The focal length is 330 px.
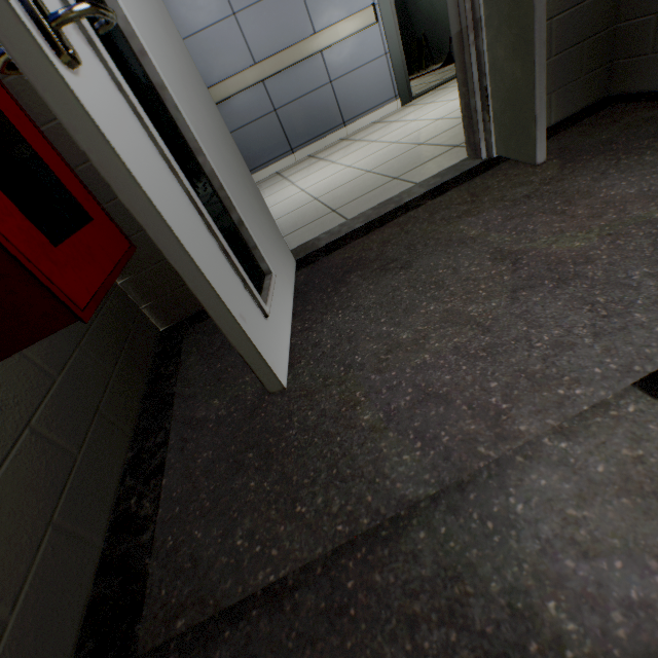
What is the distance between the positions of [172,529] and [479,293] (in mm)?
1146

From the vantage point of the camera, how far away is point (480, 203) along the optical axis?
1.58 metres

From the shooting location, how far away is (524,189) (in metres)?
1.51

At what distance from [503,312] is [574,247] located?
371 mm

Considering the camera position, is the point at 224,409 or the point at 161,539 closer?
the point at 161,539

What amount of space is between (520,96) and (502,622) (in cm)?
196

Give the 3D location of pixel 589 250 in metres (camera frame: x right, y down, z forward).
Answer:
(0.83, -0.25, 1.05)

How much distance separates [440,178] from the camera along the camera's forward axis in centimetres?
202

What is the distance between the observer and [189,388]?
1.34 meters

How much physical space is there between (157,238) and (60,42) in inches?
14.1

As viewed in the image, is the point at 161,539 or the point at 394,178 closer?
the point at 161,539

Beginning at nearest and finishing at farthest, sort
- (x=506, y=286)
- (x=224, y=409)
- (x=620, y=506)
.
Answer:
(x=620, y=506) < (x=506, y=286) < (x=224, y=409)

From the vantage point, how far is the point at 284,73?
4094 mm

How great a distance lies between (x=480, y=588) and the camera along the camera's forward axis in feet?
1.81

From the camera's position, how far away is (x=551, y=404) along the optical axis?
2.41 ft

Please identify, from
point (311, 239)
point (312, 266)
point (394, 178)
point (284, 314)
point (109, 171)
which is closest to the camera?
point (109, 171)

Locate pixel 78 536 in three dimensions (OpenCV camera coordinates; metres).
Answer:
(-0.66, 0.54, 0.86)

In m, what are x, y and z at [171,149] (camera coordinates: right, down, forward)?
(-0.45, -0.52, 0.95)

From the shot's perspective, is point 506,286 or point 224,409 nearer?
point 506,286

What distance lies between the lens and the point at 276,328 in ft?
3.94

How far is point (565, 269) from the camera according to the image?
103 centimetres

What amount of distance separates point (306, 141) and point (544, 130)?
3663 mm

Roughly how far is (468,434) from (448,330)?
1.19 feet
